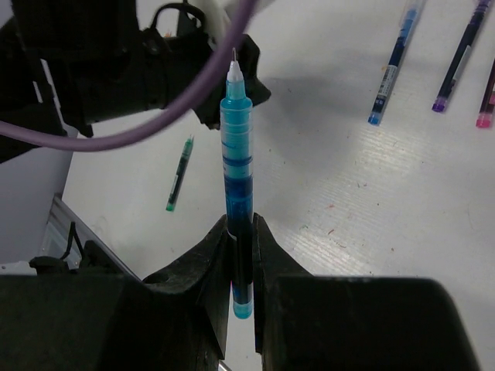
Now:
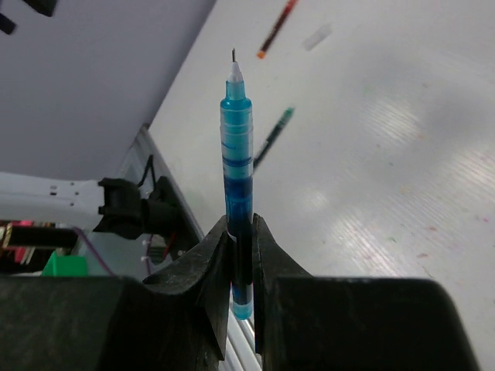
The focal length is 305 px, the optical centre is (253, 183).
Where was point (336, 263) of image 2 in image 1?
hidden
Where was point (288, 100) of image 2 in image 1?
[185, 132]
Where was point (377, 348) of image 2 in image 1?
on the gripper
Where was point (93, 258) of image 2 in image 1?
hidden
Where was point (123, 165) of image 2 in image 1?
[44, 243]
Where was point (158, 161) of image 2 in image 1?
[81, 226]
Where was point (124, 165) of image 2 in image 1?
[45, 243]
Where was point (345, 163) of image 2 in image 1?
hidden
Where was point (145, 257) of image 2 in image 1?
hidden
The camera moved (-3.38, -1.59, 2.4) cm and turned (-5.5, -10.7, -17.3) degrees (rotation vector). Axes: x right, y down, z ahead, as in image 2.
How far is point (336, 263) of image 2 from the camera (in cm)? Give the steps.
Match in image 1: hidden, so can't triangulate
Estimated depth ≈ 34.6 cm
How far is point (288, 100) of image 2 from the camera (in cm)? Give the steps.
Match in image 1: (185, 132)
Lens distortion: small
Corrected for the turn = (185, 132) rotated by (5.5, 10.7, 17.3) degrees = (264, 93)
Disparity in x = 264 - 288 = -24 px
Pixels from centre = 264 - 253 = 11 px
Depth = (focal length * move right - pixels from centre * move ahead) / disparity = (305 * (-3.38) - 11 * 2.4) / (-24) = (-1030.9 - 26.4) / (-24) = -1057.3 / (-24) = 44.1 cm
